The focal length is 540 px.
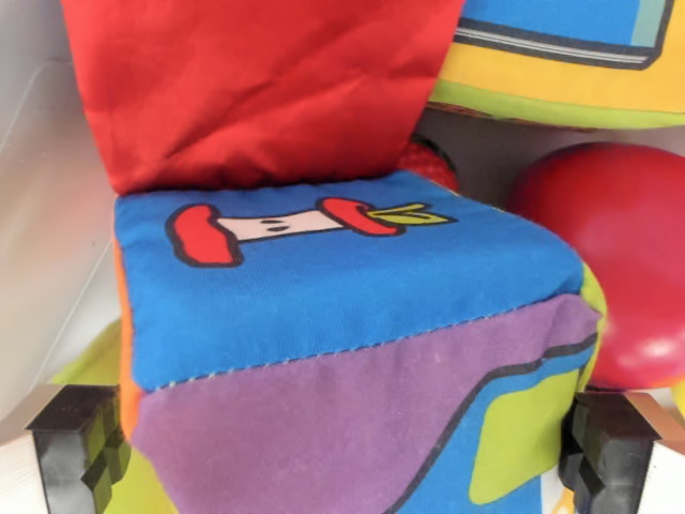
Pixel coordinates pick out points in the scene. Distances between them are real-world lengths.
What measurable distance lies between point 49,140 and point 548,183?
0.443 feet

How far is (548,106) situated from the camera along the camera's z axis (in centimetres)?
12.1

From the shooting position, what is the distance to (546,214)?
16.4 centimetres

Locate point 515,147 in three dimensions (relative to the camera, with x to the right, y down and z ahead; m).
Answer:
(0.059, -0.040, 0.194)

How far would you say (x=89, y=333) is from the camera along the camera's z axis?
211 mm

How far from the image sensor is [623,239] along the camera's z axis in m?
0.149

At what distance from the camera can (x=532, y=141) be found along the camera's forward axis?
0.632 ft

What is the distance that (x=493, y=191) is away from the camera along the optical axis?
20.1cm

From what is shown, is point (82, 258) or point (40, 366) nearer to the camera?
point (82, 258)

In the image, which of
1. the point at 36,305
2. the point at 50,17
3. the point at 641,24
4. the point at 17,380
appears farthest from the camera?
the point at 17,380

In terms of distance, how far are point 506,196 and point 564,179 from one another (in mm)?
35

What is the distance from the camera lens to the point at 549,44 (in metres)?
0.115

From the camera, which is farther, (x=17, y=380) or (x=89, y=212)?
(x=17, y=380)

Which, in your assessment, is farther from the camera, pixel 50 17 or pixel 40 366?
pixel 40 366

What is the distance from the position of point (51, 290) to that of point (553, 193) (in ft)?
0.510

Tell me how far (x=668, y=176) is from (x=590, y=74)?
53mm

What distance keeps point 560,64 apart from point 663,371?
9.3 centimetres

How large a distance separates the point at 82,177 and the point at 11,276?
31 mm

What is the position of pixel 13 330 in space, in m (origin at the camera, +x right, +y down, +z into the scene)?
(-0.098, 0.021, 0.159)

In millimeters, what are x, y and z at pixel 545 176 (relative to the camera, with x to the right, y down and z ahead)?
(61, -26, 170)

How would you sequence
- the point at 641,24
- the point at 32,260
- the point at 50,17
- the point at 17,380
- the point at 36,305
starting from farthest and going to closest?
the point at 17,380 → the point at 36,305 → the point at 32,260 → the point at 641,24 → the point at 50,17

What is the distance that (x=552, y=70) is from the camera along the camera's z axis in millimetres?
117

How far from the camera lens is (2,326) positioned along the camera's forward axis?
5.92 inches
